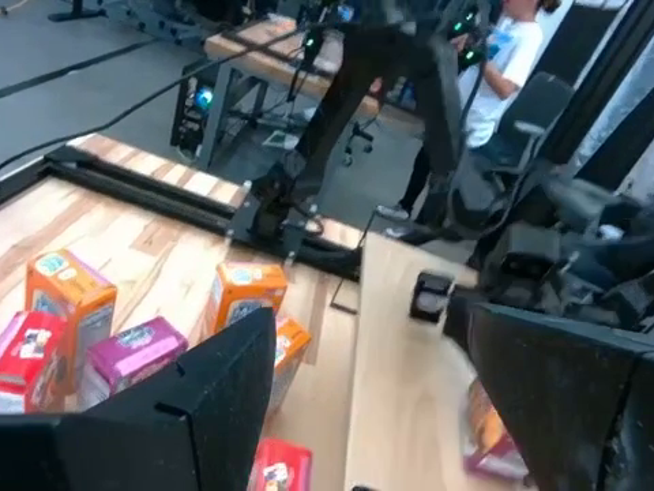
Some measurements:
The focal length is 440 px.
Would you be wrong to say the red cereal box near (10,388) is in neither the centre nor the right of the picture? No.
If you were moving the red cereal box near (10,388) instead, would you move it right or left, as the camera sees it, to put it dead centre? Right.
